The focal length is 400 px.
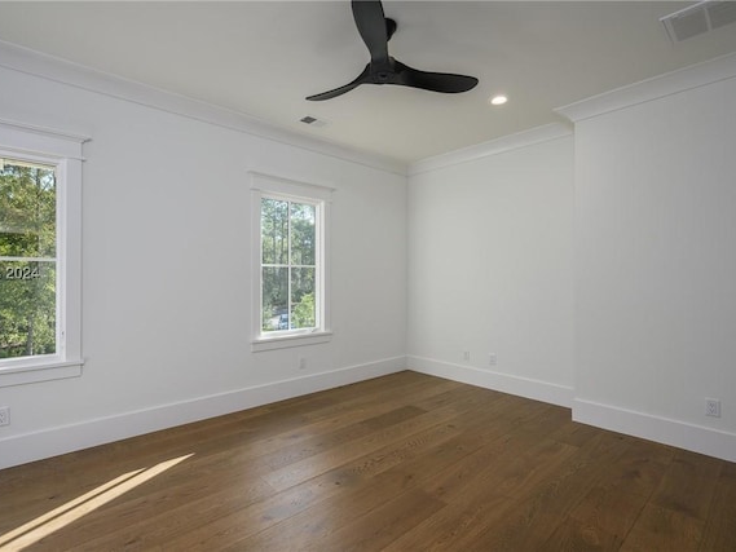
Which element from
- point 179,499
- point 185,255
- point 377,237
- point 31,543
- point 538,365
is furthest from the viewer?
point 377,237

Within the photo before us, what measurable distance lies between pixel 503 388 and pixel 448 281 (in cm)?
137

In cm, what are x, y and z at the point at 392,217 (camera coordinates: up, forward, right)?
(75, 514, 31)

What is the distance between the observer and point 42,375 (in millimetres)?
2609

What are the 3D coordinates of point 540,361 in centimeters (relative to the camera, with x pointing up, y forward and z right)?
(-87, 409, 174)

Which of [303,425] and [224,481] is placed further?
[303,425]

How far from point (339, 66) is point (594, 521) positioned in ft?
10.4

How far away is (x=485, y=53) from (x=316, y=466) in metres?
2.98

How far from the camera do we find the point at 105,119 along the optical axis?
2.89m

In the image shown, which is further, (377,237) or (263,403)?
(377,237)

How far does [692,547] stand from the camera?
194 centimetres

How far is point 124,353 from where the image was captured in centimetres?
297

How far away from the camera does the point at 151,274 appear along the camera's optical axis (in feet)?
10.2

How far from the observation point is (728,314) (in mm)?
2854

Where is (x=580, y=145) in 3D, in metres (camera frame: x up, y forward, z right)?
(1.15, 3.57, 1.86)

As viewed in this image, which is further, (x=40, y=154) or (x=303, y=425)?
(x=303, y=425)

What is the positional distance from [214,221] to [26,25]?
1.70 metres

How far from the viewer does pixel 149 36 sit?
2408 mm

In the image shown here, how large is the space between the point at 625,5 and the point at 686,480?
2.84 meters

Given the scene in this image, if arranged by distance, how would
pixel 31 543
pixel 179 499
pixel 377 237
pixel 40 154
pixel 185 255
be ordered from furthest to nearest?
pixel 377 237 → pixel 185 255 → pixel 40 154 → pixel 179 499 → pixel 31 543

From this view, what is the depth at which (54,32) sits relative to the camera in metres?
2.35

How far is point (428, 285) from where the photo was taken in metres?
5.10

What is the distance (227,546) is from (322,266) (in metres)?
2.88
